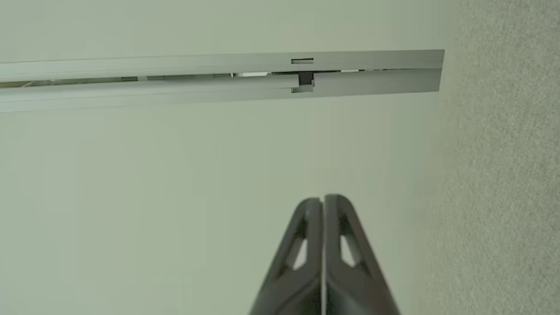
Input: Checking: how far is the spot at column 399, row 66 from my camera right now?
A: 5 inches
B: 28 inches
C: 16 inches
D: 9 inches
Output: B
Input: How much distance separates the camera from the spot at column 502, row 14?
A: 5 inches
B: 10 inches
C: 21 inches
D: 42 inches
Output: B
Input: closer to camera: the spot at column 362, row 176 or the spot at column 382, row 21?
A: the spot at column 382, row 21
B: the spot at column 362, row 176
Output: A
